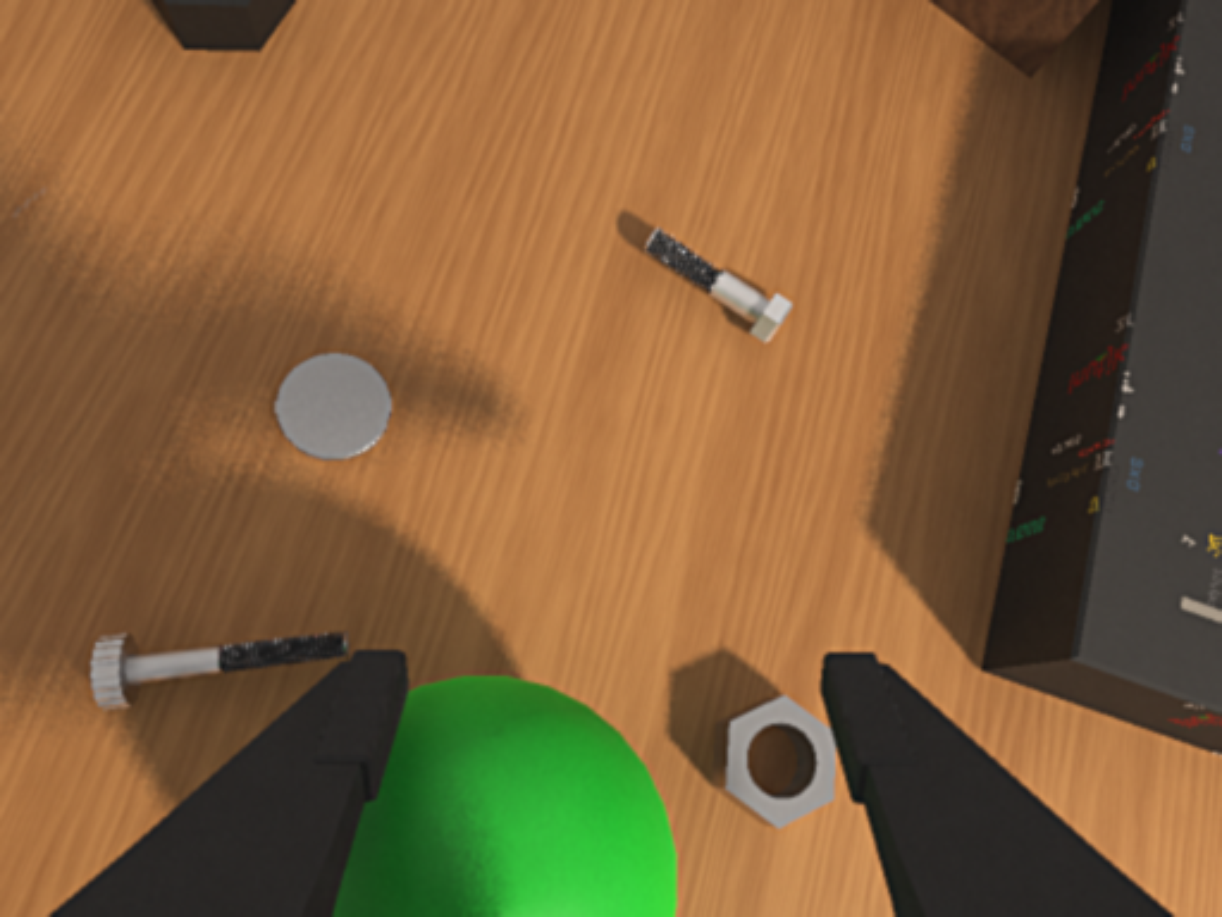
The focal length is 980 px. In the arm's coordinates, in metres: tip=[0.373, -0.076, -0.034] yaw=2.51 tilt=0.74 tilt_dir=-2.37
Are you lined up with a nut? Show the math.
Nut: at (807, 772)
Spot straight below the gripper: (571, 688)
Gap right in the image: about 0.041 m
Gap up in the image: about -0.014 m
Image right, in the arm's axes = (cos(yaw), sin(yaw)) = (cos(2.51), sin(2.51)) = (-0.807, 0.590)
Image up, in the arm's axes = (-sin(yaw), cos(yaw)) = (-0.590, -0.807)
Move = gap right * image right + gap up * image up = 0.041 * (-0.807, 0.590) + (-0.014) * (-0.590, -0.807) = (-0.025, 0.035) m
New position = tip + move = (0.373, -0.076) + (-0.025, 0.035) = (0.348, -0.041) m
Length of the move = sqrt((-0.025)^2 + 0.035^2) = 0.043 m
Lined up (within 0.02 m)? 0.043 >= 0.02, so no
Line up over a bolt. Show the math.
Bolt: at (189, 662)
Spot straight below the gripper: (571, 688)
Gap right in the image: about -0.064 m
Gap up in the image: about 0.003 m
Image right, in the arm's axes = (cos(yaw), sin(yaw)) = (cos(2.51), sin(2.51)) = (-0.807, 0.590)
Image up, in the arm's axes = (-sin(yaw), cos(yaw)) = (-0.590, -0.807)
Move = gap right * image right + gap up * image up = -0.064 * (-0.807, 0.590) + 0.003 * (-0.590, -0.807) = (0.050, -0.040) m
New position = tip + move = (0.373, -0.076) + (0.050, -0.040) = (0.423, -0.116) m
Length of the move = sqrt(0.050^2 + (-0.040)^2) = 0.064 m
Already lined up (within 0.02 m)? 0.064 >= 0.02, so no
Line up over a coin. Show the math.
Coin: at (332, 407)
Spot straight below the gripper: (571, 688)
Gap right in the image: about -0.047 m
Gap up in the image: about 0.050 m
Image right, in the arm's axes = (cos(yaw), sin(yaw)) = (cos(2.51), sin(2.51)) = (-0.807, 0.590)
Image up, in the arm's axes = (-sin(yaw), cos(yaw)) = (-0.590, -0.807)
Move = gap right * image right + gap up * image up = -0.047 * (-0.807, 0.590) + 0.050 * (-0.590, -0.807) = (0.008, -0.068) m
New position = tip + move = (0.373, -0.076) + (0.008, -0.068) = (0.381, -0.144) m
Length of the move = sqrt(0.008^2 + (-0.068)^2) = 0.068 m
Already lined up (within 0.02 m)? 0.068 >= 0.02, so no
